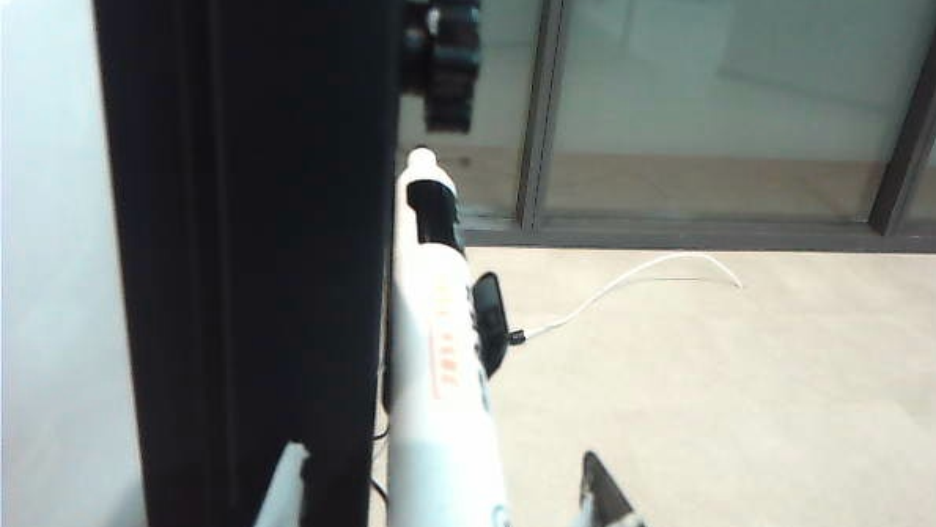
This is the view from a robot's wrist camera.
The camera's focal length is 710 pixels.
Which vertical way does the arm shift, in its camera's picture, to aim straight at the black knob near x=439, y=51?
up
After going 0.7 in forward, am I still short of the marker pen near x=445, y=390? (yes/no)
no
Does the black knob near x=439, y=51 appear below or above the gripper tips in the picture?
above
